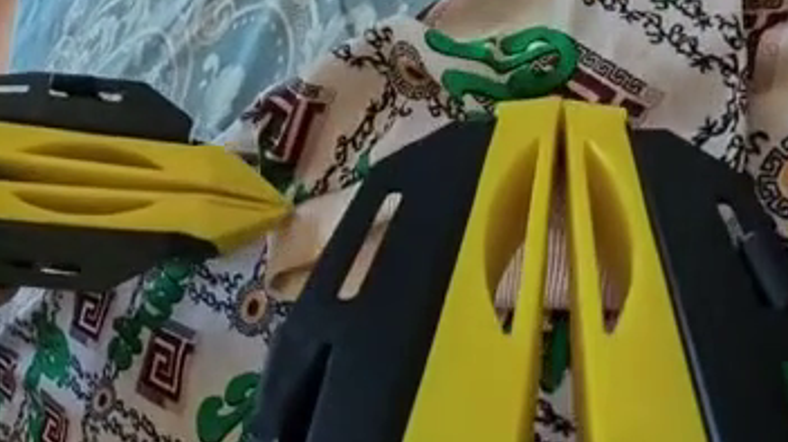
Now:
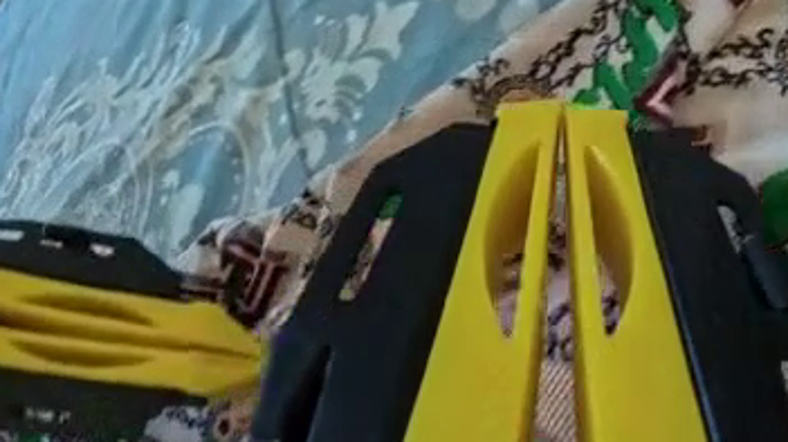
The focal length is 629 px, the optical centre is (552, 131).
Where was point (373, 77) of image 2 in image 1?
out of view
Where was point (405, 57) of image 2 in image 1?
out of view
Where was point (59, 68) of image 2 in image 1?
out of view
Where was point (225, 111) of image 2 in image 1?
out of view
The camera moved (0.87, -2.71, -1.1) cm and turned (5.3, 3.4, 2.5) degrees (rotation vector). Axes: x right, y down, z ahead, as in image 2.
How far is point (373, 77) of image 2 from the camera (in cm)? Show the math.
Same point in image 1: out of view, so can't triangulate
Depth ≈ 29.0 cm
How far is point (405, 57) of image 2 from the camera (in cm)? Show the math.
Same point in image 1: out of view, so can't triangulate
Depth ≈ 28.8 cm
